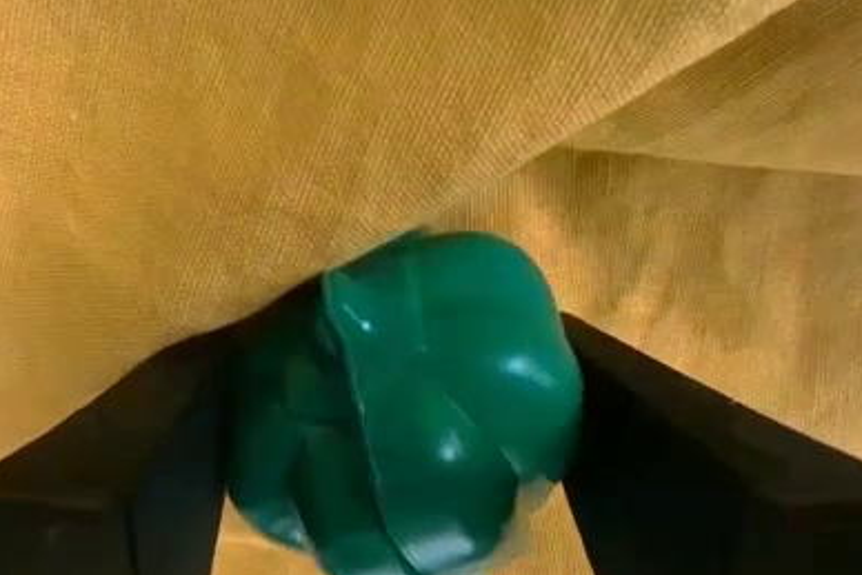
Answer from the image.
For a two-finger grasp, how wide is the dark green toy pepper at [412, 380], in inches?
About 1.8 inches across.
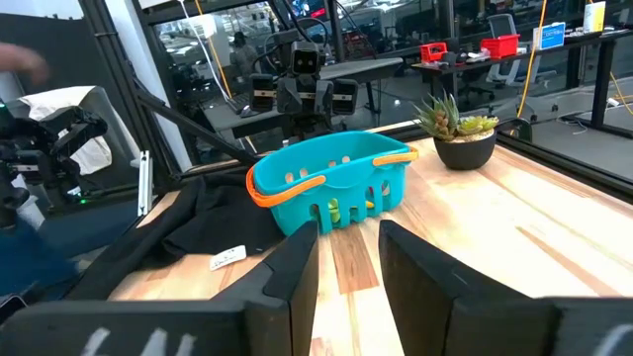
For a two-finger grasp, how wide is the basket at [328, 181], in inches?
About 8.5 inches across.
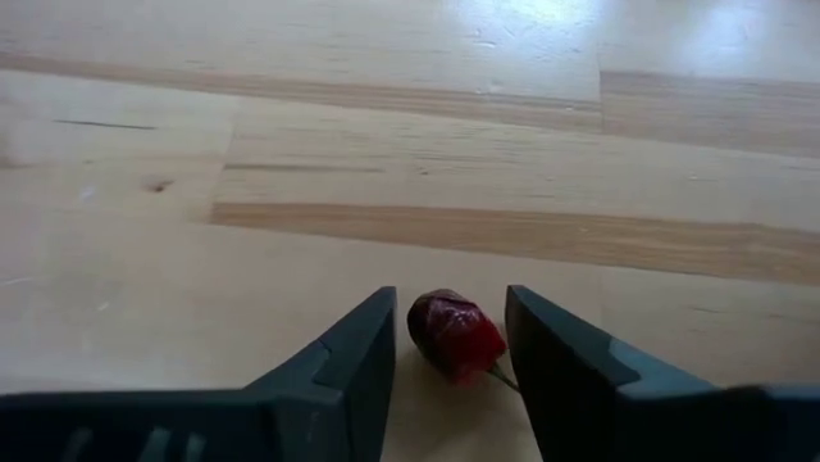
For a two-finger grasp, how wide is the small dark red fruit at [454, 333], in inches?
About 0.7 inches across.
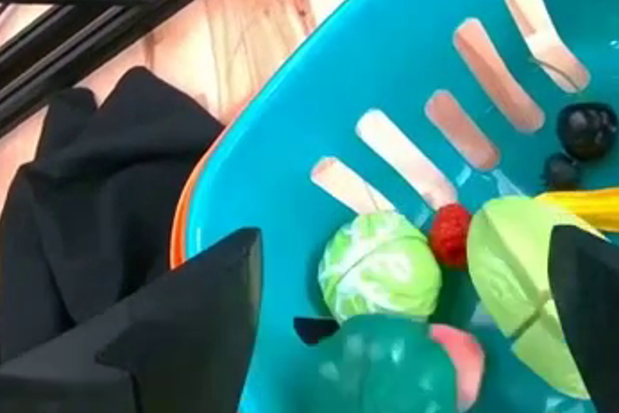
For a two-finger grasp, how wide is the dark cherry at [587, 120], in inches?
About 0.9 inches across.
